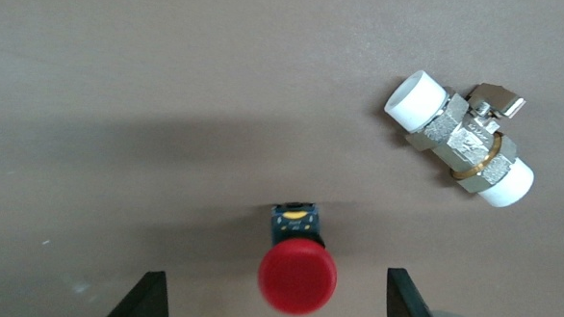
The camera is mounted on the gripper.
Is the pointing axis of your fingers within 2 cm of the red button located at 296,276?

yes

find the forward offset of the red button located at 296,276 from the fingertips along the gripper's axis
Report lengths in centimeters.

That'd be 1.6 cm.

